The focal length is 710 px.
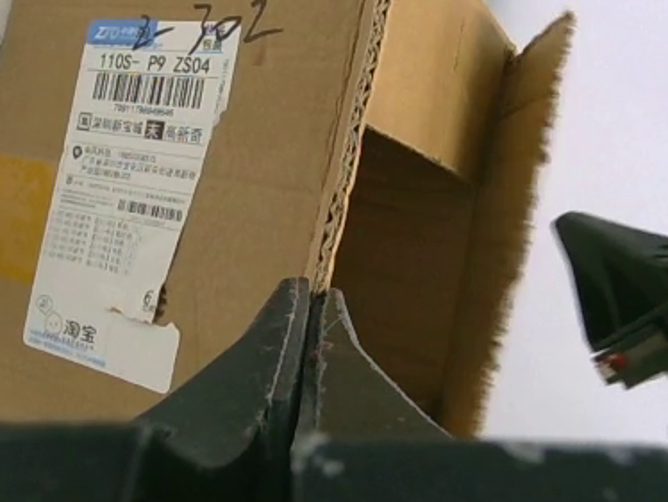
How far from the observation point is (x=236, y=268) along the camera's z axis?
21.9 centimetres

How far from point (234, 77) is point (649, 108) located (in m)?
0.705

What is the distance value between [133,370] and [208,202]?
0.063 m

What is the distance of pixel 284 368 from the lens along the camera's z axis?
97 mm

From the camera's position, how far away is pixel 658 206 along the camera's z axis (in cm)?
79.7

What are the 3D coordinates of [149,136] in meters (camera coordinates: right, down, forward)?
(-0.065, -0.040, 0.245)

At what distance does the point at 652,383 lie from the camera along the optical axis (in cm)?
80.3

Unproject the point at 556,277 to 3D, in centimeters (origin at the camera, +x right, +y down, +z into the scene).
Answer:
(26.9, 3.2, 85.0)

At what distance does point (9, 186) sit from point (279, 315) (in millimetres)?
202

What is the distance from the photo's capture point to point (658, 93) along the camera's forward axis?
79.5 centimetres

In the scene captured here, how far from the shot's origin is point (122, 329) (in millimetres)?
242

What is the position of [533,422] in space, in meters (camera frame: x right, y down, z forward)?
(0.244, 0.209, 0.867)

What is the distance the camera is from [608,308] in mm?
354

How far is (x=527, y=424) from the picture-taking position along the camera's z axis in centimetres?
87.0

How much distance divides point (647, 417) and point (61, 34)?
75.8 centimetres

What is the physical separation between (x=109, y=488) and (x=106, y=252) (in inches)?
8.91

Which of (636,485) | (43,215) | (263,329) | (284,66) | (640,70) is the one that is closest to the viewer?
(636,485)

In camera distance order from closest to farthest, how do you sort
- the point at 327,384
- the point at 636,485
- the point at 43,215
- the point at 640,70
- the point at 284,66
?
the point at 636,485 < the point at 327,384 < the point at 284,66 < the point at 43,215 < the point at 640,70

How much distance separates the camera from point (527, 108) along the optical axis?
30.8 cm

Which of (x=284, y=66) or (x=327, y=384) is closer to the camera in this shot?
(x=327, y=384)

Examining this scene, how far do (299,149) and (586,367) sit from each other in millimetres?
719

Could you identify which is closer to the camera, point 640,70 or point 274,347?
point 274,347

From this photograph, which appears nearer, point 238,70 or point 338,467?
point 338,467
